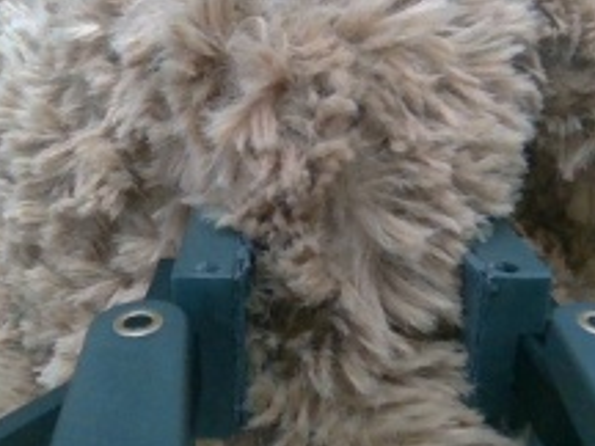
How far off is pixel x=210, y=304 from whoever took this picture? 0.07 meters
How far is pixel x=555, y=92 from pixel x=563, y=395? 0.04 meters
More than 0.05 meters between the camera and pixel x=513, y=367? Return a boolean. True
